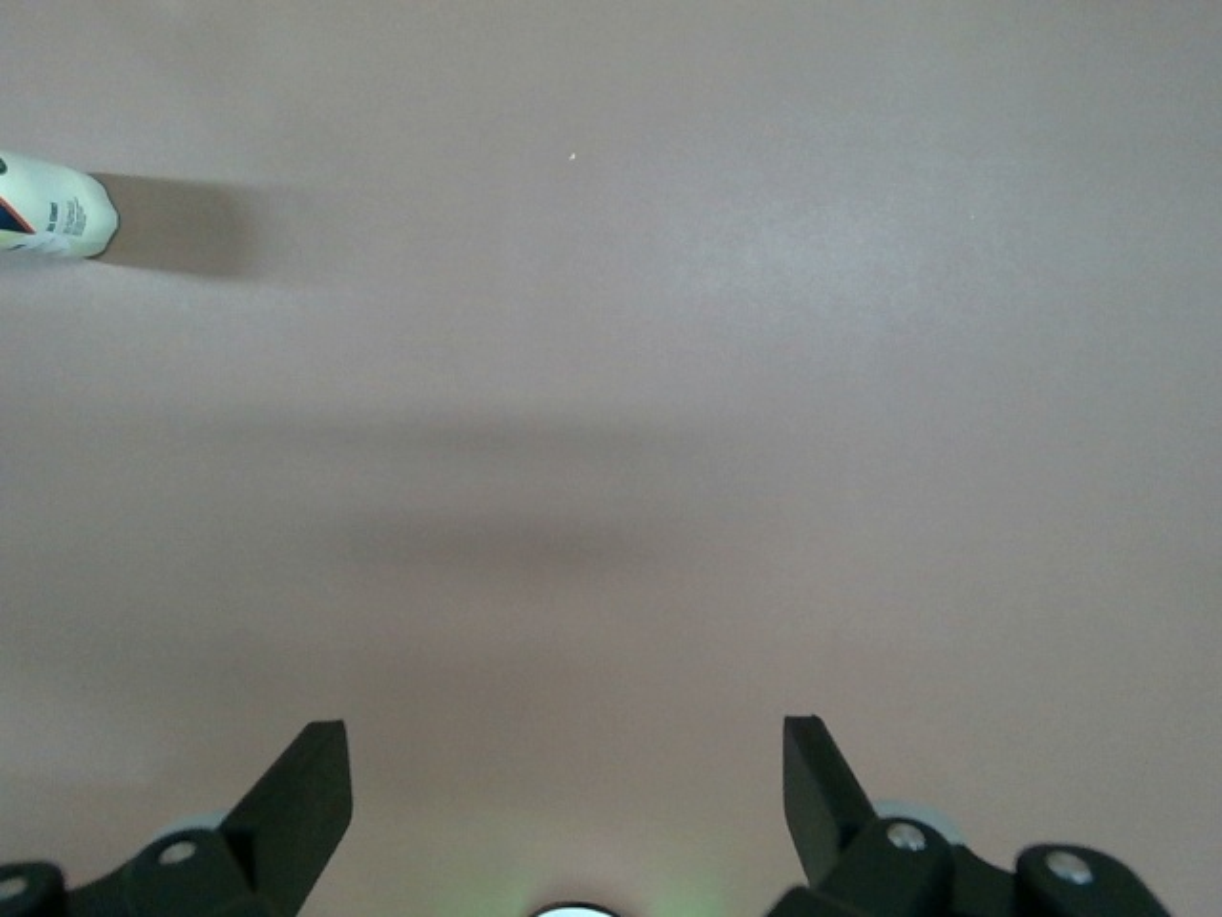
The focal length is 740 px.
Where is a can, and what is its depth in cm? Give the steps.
Position in the image: (52, 209)
Opposite edges: (52, 254), (62, 166)
Size in pixels = √((62 − 52)² + (254 − 166)²) = 89 px
True size ≈ 6.7 cm
Distance = focal length × true size / size in pixels = 740 × 6.7 / 89 = 55.7 cm
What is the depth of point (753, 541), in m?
0.625
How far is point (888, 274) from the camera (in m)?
0.576
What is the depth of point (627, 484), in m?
0.626
